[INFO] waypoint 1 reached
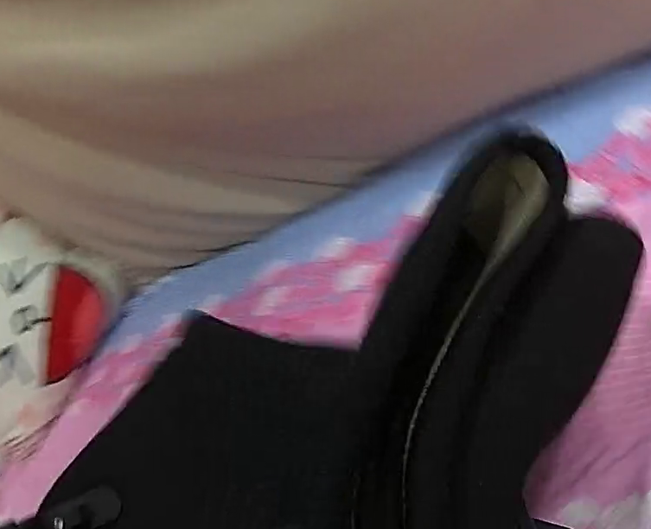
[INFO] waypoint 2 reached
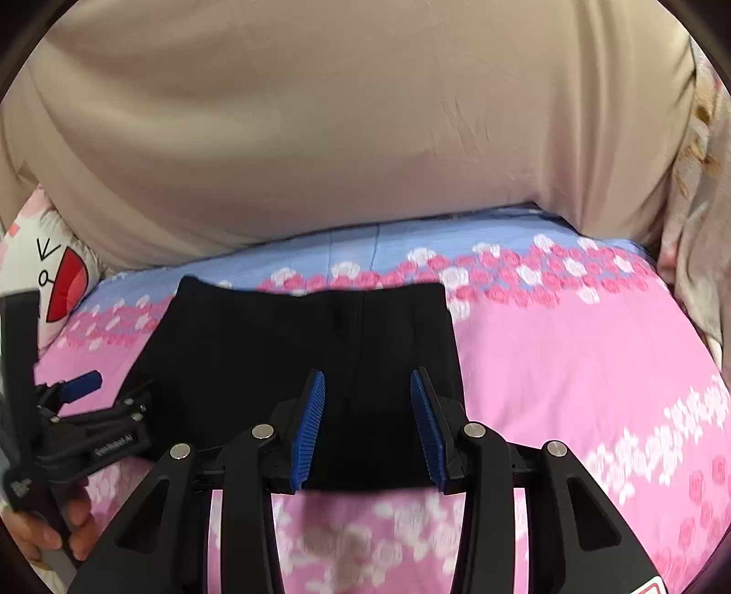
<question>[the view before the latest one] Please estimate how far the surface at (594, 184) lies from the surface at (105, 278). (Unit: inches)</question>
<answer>about 27.7 inches</answer>
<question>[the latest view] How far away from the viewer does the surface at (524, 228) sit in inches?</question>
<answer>about 14.8 inches</answer>
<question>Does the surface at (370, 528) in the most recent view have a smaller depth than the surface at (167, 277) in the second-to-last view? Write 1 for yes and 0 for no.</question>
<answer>1</answer>
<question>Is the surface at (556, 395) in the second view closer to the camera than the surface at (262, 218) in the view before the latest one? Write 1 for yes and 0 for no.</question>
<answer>1</answer>
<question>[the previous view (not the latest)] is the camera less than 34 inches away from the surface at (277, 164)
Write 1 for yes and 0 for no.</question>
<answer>1</answer>
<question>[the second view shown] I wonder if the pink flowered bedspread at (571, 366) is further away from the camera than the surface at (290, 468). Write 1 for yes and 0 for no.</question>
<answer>1</answer>
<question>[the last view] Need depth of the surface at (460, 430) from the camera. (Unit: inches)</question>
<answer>about 3.0 inches</answer>
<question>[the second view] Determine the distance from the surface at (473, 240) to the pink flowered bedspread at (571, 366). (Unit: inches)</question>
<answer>about 8.9 inches</answer>
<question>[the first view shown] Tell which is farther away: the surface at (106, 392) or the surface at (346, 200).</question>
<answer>the surface at (106, 392)</answer>
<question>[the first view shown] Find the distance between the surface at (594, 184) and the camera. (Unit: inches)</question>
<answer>about 13.0 inches</answer>
